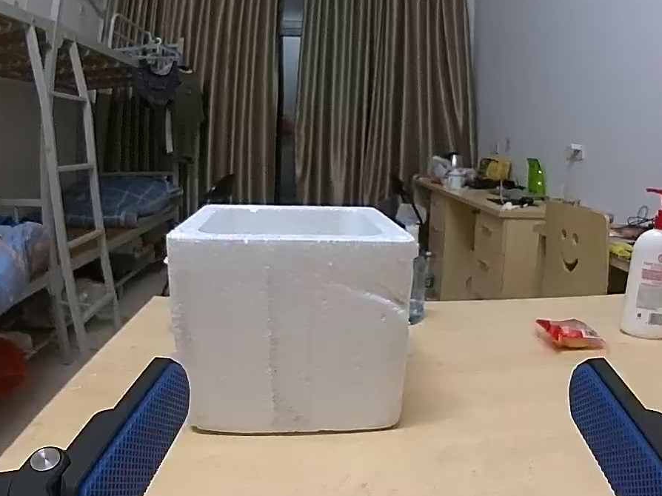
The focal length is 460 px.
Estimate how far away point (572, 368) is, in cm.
45.8
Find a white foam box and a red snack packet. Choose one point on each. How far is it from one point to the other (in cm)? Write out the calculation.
White foam box: pixel (290, 302), depth: about 31.1 cm
Red snack packet: pixel (574, 335), depth: about 49.6 cm
Difference in the image plane: about 30.2 cm
Depth difference = 49.6 - 31.1 = 18.5 cm
Straight-line distance = sqrt(difference in the image plane^2 + depth difference^2) = sqrt(30.2^2 + 18.5^2) = 35.4 cm
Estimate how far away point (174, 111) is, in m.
3.103
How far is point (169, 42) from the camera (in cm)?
336.8
